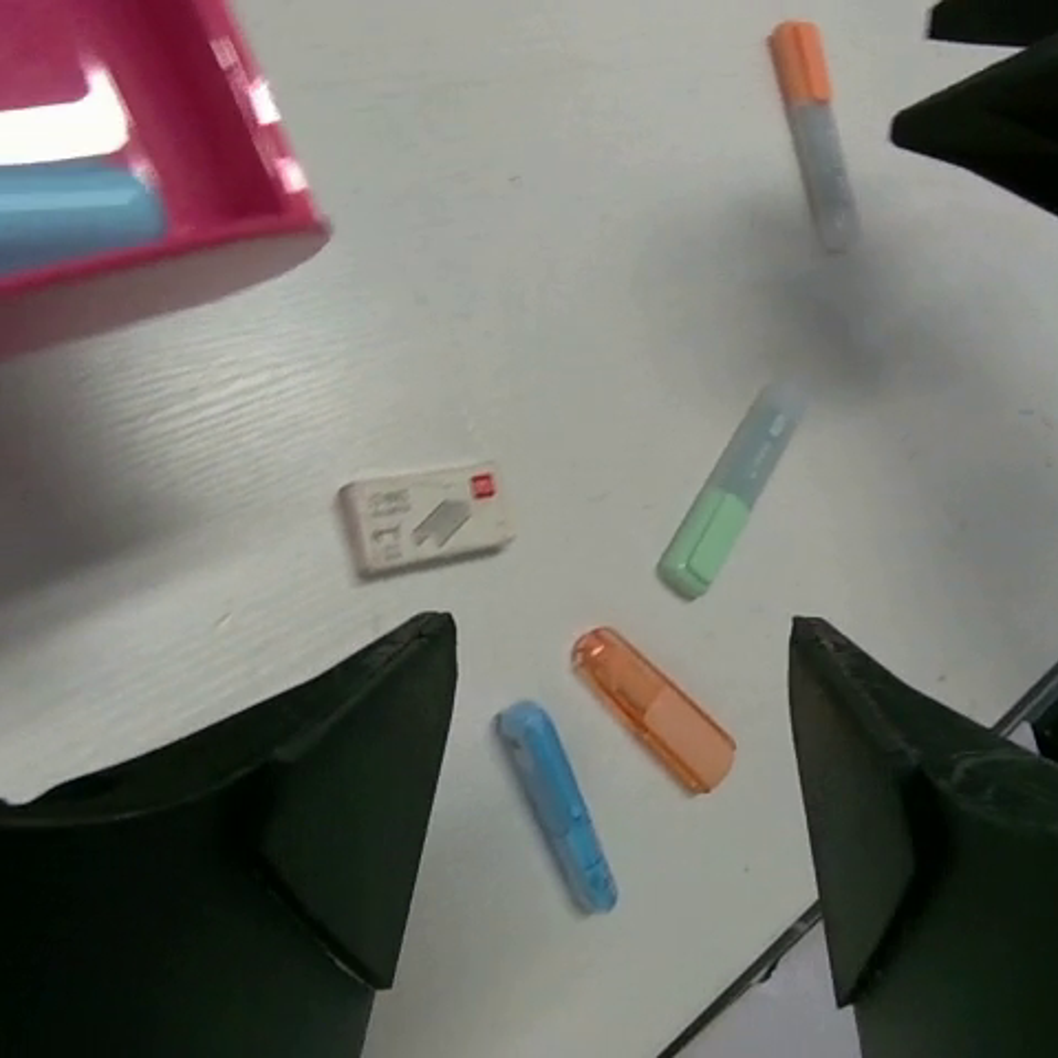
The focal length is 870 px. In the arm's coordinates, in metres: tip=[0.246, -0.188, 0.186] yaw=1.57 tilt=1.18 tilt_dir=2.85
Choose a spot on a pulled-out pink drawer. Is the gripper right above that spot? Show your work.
Pulled-out pink drawer: pixel (236, 166)
Going straight down, the gripper lands at: (340, 671)
Error right in the picture ~ -0.065 m
Error up in the picture ~ 0.080 m
Picture right, in the arm's axes = (cos(yaw), sin(yaw)) = (cos(1.57), sin(1.57)) = (0.001, 1.000)
Picture up, in the arm's axes = (-sin(yaw), cos(yaw)) = (-1.000, 0.001)
Move = error right * picture right + error up * picture up = -0.065 * (0.001, 1.000) + 0.080 * (-1.000, 0.001) = (-0.080, -0.065) m
Goal = tip + move = (0.246, -0.188) + (-0.080, -0.065) = (0.166, -0.253) m
Length of the move = sqrt((-0.080)**2 + (-0.065)**2) = 0.103 m
Lined up (within 0.02 m)? 0.103 >= 0.02, so no
